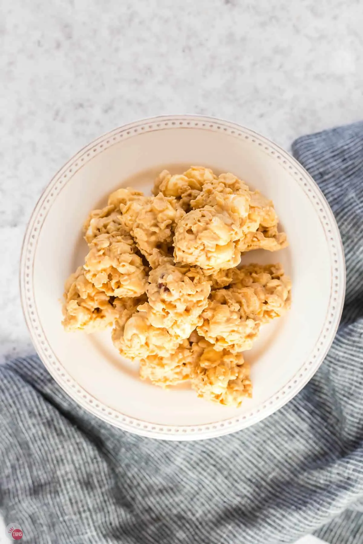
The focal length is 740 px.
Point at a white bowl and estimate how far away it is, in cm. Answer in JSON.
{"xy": [275, 339], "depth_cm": 51.9}
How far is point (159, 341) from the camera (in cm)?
45.3
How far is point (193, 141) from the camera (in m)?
0.505
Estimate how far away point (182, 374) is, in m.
0.501
